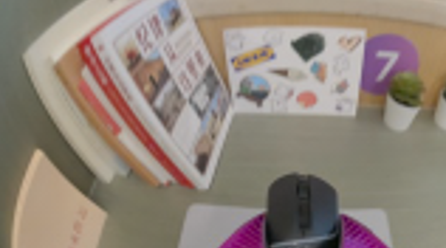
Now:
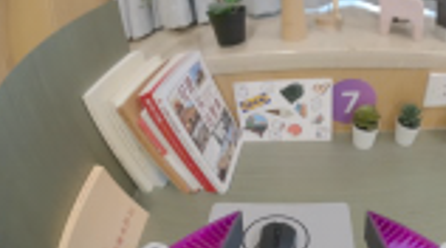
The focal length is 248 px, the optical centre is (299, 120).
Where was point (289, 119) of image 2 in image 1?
[300, 84]
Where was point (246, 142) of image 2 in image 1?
[239, 115]
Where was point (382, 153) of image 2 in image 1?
[420, 138]
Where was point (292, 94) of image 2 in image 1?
[307, 48]
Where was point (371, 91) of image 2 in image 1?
[414, 54]
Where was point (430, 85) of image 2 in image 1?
out of view
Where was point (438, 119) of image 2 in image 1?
out of view
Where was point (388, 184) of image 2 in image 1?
[433, 182]
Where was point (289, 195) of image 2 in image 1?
hidden
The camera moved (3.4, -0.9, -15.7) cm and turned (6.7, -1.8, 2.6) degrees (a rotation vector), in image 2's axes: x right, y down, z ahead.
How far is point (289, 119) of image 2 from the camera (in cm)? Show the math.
Same point in image 1: (300, 84)
Lens distortion: small
Corrected for the turn = (300, 84) rotated by (-6.7, 1.8, -2.6) degrees = (307, 113)
Parallax in x = 307 - 289 = 18 px
Pixels from centre = 307 - 299 = 8 px
Depth = (focal length * move right - pixels from centre * move ahead) / parallax = (248 * 3.4 - 8 * (-15.7)) / 18 = (843.2 - (-125.6)) / 18 = 968.8 / 18 = 53.8 cm
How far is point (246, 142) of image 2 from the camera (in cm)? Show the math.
Same point in image 1: (239, 115)
Lens distortion: small
Corrected for the turn = (239, 115) rotated by (-6.7, 1.8, -2.6) degrees = (247, 147)
Parallax in y = 147 - 142 = 5 px, too small to triangulate
Estimated depth ~ 57.3 cm
